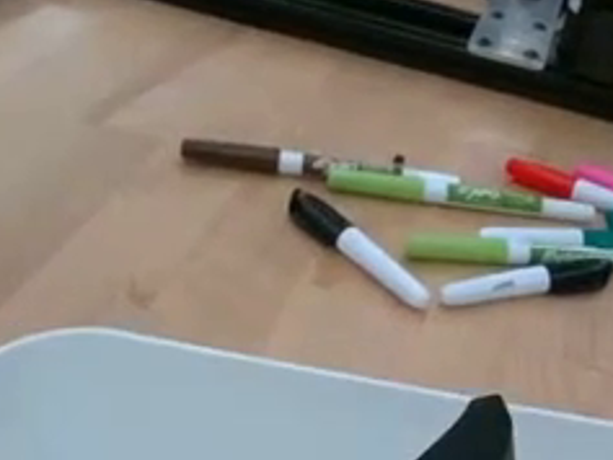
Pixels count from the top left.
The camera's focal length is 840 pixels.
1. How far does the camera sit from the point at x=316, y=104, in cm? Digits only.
48.9
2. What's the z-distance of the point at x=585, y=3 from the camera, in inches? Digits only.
19.8
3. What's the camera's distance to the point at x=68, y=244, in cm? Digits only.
36.9
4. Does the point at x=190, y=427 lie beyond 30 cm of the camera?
No
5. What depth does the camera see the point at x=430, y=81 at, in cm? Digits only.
52.6
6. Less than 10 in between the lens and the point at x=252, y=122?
No
